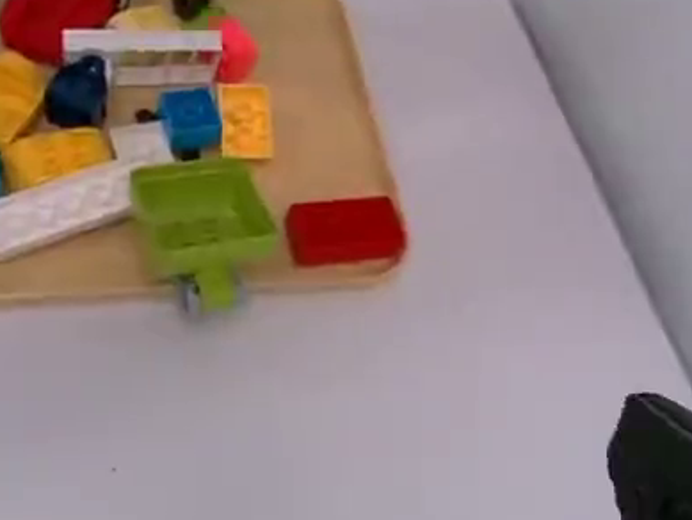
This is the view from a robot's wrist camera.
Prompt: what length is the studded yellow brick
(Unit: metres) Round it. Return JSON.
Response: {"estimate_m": 0.06}

